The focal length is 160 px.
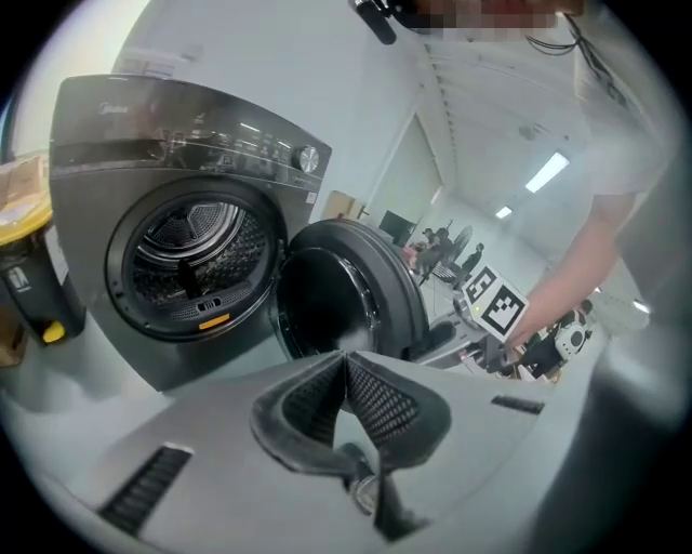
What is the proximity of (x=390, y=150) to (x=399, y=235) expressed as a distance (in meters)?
1.18

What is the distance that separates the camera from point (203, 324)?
39.1cm

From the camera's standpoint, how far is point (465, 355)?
187 mm

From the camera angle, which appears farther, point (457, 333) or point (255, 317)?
point (255, 317)

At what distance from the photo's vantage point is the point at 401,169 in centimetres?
241.4

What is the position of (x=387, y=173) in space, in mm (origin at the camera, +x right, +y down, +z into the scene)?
(647, -1492, 2222)

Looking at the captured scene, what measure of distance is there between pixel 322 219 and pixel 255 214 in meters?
1.36

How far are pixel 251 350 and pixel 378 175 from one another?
2.16m

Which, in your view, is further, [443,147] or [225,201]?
[443,147]

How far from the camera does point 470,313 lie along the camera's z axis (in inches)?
6.99

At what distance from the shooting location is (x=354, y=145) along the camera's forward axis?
1318 mm

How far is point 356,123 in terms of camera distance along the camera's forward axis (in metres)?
1.17

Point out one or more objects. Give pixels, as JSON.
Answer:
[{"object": "dark grey washing machine", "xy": [98, 161]}]

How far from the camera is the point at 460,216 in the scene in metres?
4.70

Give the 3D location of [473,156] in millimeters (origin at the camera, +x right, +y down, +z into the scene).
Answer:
(2678, -2421, 2462)

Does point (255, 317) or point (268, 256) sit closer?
point (268, 256)

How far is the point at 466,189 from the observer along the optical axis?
434.2 centimetres

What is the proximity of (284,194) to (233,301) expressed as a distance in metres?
0.38
